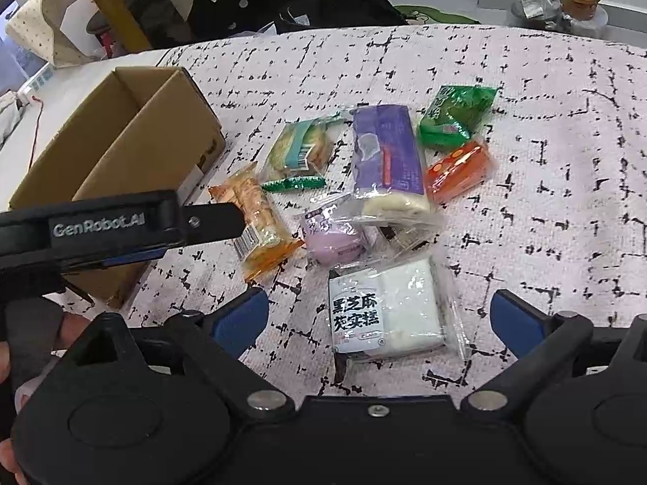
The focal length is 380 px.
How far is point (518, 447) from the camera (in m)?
0.044
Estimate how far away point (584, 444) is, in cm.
4.1
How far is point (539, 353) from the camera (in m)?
0.070
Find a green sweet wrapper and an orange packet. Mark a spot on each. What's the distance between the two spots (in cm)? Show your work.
Green sweet wrapper: at (456, 111), depth ≈ 25.2 cm
Orange packet: at (469, 163), depth ≈ 23.3 cm
Difference across the image ≈ 3.9 cm
Depth difference = 25.2 - 23.3 = 1.9 cm
Total distance = √(difference across the image² + depth difference²) = √(3.9² + 1.9²) = 4.3 cm
